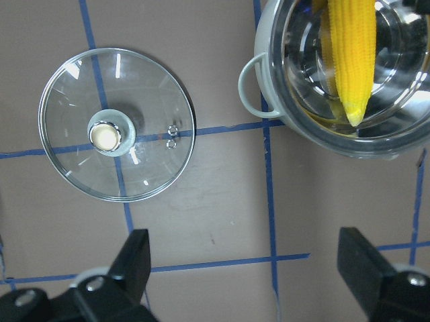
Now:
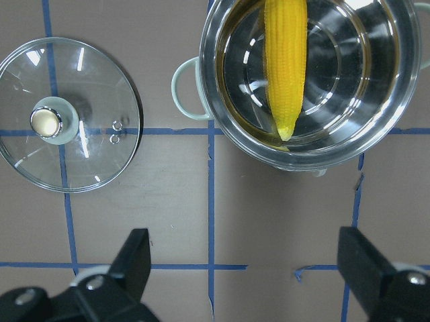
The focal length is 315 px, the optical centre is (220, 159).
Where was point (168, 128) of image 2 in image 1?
[222, 126]
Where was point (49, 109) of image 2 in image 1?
[105, 122]
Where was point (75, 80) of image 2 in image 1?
[124, 89]
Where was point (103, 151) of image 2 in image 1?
[160, 157]
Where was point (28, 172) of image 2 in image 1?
[86, 185]
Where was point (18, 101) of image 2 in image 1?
[69, 117]
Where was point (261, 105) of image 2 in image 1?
[323, 93]
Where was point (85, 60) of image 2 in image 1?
[132, 67]
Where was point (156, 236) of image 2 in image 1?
[217, 234]
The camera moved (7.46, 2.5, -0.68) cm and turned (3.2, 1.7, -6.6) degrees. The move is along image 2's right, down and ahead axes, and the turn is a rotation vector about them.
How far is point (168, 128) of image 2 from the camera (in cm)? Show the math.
Same point in image 1: (222, 126)
Lens distortion: small
Without the rotation = (222, 126) rotated by (-3.2, -1.7, 6.6) degrees = (215, 144)
Shift in x = 215 - 168 = 47 px
Pixels from centre = 215 - 220 = -5 px
Depth = (focal length * move right - pixels from centre * move ahead) / shift = (315 * 7.46 - (-5) * (-0.68)) / 47 = (2349.9 - 3.4) / 47 = 2346.5 / 47 = 49.9 cm
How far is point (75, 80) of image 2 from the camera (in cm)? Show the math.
Same point in image 1: (124, 89)
Lens distortion: small
Without the rotation = (124, 89) rotated by (-3.2, -1.7, 6.6) degrees = (123, 96)
Shift in x = 123 - 75 = 48 px
Pixels from centre = 123 - 220 = -97 px
Depth = (focal length * move right - pixels from centre * move ahead) / shift = (315 * 7.46 - (-97) * (-0.68)) / 48 = (2349.9 - 65.96) / 48 = 2283.94 / 48 = 47.6 cm
